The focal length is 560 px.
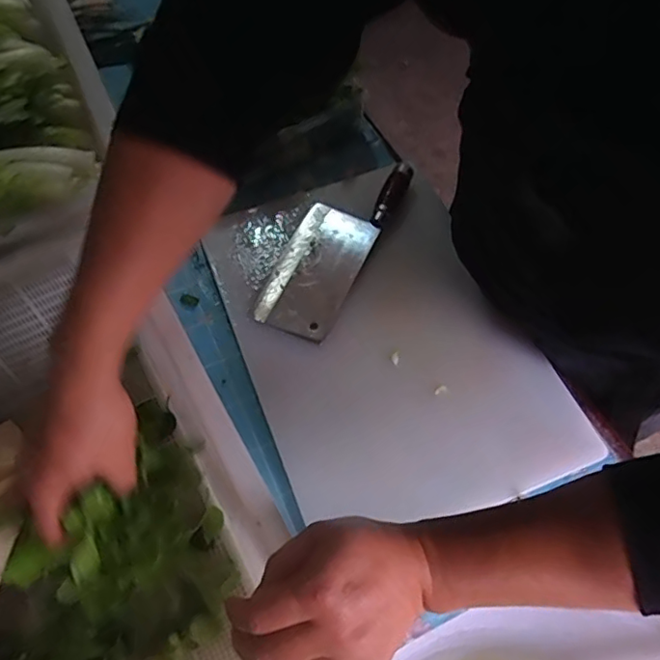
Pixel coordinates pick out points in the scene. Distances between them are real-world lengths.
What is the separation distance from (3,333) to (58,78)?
0.311 meters

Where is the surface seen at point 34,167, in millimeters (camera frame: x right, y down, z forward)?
(-285, -157, 542)

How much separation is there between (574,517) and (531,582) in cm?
5.5

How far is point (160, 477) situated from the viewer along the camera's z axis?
48.2 centimetres

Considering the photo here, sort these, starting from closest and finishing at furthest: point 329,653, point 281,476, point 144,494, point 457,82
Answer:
point 329,653 < point 144,494 < point 281,476 < point 457,82

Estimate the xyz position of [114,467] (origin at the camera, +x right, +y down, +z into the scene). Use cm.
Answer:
(-16.5, 10.5, 42.9)

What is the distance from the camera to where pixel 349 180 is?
79.5 centimetres

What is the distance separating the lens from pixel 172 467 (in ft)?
1.632

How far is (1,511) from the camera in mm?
501

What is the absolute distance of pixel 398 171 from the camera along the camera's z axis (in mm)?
764

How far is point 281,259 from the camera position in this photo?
2.384 feet

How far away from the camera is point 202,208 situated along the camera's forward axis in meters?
0.421

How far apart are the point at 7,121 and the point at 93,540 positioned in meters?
0.450

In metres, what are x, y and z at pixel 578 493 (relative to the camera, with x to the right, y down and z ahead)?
(0.180, 0.118, 0.406)

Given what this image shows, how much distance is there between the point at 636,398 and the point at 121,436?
50.5cm

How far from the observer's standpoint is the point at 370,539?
38.4cm

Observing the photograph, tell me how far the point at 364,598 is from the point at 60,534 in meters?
0.226

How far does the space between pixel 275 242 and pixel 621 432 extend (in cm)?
47.5

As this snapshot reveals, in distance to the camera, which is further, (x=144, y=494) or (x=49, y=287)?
(x=49, y=287)

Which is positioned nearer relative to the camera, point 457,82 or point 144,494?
point 144,494

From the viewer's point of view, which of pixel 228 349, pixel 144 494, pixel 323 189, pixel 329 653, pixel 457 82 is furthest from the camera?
pixel 457 82

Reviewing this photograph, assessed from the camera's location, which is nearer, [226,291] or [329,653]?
[329,653]

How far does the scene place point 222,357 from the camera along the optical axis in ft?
2.200
